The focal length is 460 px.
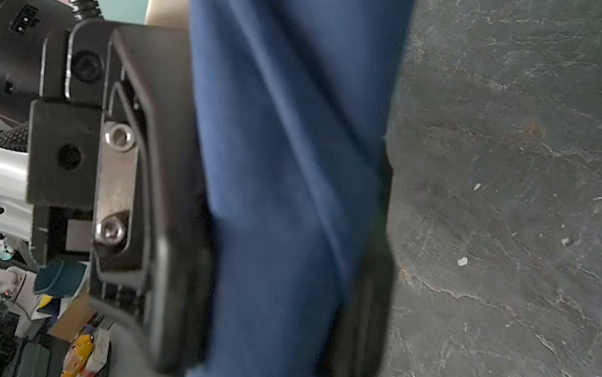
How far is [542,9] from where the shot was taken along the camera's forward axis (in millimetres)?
427

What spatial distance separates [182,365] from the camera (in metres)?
0.057

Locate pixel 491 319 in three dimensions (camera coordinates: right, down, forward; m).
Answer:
(0.127, 0.081, 0.356)

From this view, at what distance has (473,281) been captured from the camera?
1.233ft

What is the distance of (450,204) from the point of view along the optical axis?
0.418m

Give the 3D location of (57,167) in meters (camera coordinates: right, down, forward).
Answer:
(-0.067, -0.005, 0.119)

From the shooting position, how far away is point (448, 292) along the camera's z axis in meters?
0.388

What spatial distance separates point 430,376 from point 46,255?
31.3cm

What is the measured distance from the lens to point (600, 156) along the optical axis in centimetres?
34.5

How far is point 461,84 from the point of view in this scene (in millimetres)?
465

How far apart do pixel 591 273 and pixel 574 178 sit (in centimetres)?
6.4

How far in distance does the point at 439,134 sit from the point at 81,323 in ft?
2.519

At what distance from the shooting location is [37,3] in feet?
0.570

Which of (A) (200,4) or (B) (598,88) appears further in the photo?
(B) (598,88)

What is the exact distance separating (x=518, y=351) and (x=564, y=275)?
5.5 cm
